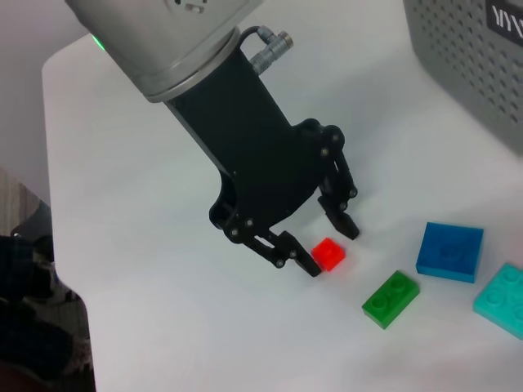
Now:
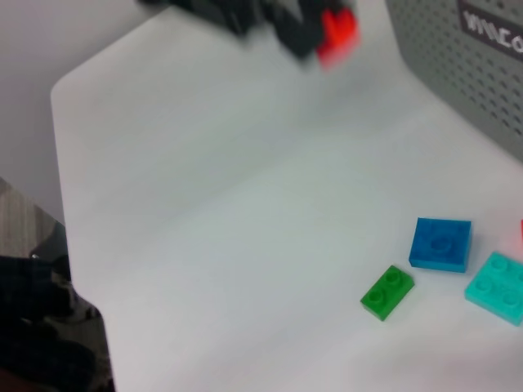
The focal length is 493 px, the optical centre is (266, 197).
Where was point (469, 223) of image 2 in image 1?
[481, 231]
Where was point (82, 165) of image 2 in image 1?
[72, 144]
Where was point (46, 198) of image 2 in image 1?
[32, 177]
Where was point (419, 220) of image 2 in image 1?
[428, 224]
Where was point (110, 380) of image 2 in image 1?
[87, 365]
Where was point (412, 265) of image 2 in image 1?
[419, 271]
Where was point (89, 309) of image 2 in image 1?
[69, 292]
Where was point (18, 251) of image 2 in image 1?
[0, 229]
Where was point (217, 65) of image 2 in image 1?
hidden
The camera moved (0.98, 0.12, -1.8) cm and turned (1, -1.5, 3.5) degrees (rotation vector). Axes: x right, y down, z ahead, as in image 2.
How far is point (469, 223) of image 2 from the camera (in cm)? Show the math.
Same point in image 1: (481, 231)
Lens distortion: small
Without the rotation = (481, 231) rotated by (-1, 1.5, -3.5) degrees = (499, 226)
Parallax in x = 499 - 469 = 30 px
Pixels from centre = 499 - 266 = 233 px
Depth = (focal length * move right - pixels from centre * move ahead) / parallax = (493 * 0.98 - 233 * (-1.8)) / 30 = (483.14 - (-419.4)) / 30 = 902.54 / 30 = 30.1 cm
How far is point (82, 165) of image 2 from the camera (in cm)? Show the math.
Same point in image 1: (72, 144)
Lens distortion: small
Without the rotation = (72, 144) rotated by (-1, 1.5, -3.5) degrees = (84, 165)
Parallax in x = 84 - 82 = 2 px, too small to triangulate
Estimated depth: about 54.4 cm
